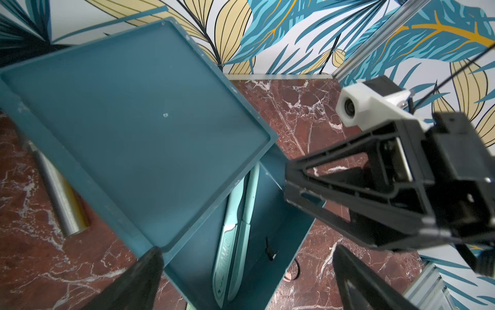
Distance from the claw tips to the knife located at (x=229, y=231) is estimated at 14.2 cm.
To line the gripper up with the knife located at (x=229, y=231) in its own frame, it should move 2.3 cm left and 10.0 cm down.
